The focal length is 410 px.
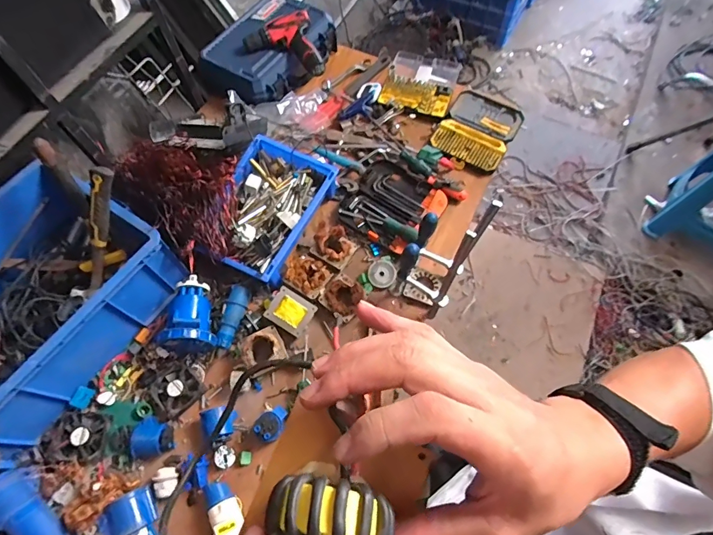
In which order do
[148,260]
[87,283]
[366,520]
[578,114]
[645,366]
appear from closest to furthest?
[366,520] → [645,366] → [148,260] → [87,283] → [578,114]

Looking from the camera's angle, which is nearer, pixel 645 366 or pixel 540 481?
pixel 540 481

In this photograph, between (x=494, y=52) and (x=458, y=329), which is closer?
(x=458, y=329)

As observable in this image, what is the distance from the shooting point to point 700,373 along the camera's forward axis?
0.312 m

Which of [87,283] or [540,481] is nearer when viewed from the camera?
[540,481]

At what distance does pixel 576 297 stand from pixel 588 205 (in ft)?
1.801

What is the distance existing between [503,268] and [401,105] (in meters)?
0.909

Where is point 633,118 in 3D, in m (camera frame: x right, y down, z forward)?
(1.567, -0.841, 2.318)

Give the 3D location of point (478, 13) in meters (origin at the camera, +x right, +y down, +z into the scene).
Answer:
(0.715, -1.484, 2.406)

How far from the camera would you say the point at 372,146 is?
3.485 feet

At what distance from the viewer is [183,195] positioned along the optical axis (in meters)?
0.804

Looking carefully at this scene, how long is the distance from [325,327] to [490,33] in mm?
2376

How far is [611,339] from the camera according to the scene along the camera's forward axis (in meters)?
1.633

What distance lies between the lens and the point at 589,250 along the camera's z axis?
5.945 ft

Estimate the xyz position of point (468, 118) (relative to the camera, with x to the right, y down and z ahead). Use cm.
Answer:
(30.3, -40.1, 110.5)

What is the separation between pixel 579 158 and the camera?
6.791ft

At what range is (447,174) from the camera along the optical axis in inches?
41.50

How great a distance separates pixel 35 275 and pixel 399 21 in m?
2.270

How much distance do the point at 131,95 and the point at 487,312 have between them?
1495mm

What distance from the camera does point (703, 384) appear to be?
30.6cm

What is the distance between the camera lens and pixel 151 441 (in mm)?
739

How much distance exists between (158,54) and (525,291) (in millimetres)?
1602

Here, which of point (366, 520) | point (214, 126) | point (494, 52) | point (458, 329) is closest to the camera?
point (366, 520)
